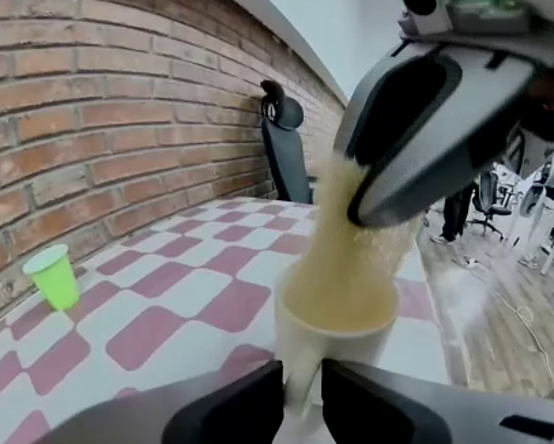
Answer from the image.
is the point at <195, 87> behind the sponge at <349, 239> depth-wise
Yes.
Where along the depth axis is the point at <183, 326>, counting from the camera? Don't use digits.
Twenty centimetres.
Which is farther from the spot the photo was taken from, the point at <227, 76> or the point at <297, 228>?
The point at <227, 76>.
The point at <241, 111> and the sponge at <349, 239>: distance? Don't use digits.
Eighty-two centimetres.
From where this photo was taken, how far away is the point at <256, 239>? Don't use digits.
Forty-two centimetres.
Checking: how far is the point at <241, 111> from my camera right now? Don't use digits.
Seventy-seven centimetres.
